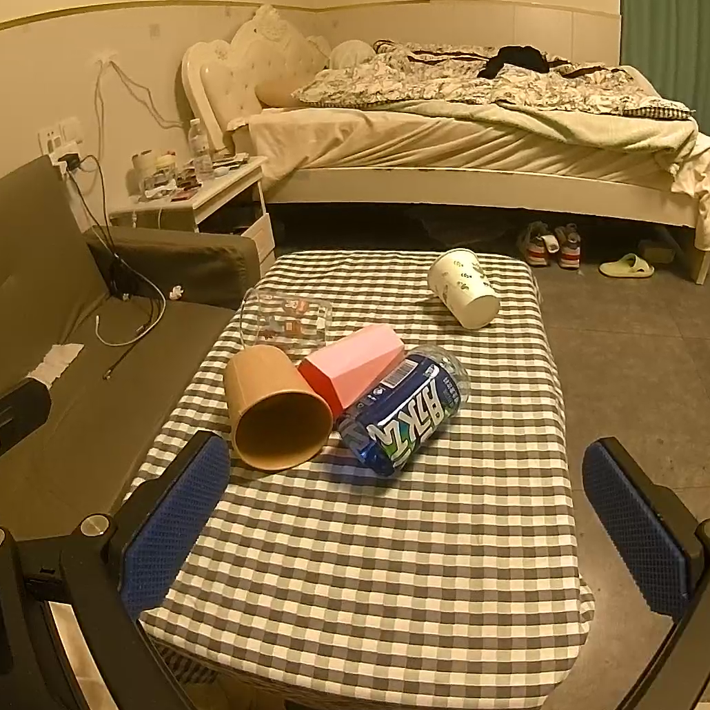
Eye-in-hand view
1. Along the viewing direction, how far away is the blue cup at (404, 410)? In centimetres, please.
32.6 centimetres
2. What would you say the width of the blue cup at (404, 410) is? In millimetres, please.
62 millimetres
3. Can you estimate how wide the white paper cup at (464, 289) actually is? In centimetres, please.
6.0 centimetres
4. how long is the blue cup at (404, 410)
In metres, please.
0.119 metres
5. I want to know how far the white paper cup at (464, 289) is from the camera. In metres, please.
0.487 metres
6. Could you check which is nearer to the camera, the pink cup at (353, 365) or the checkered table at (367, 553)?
the checkered table
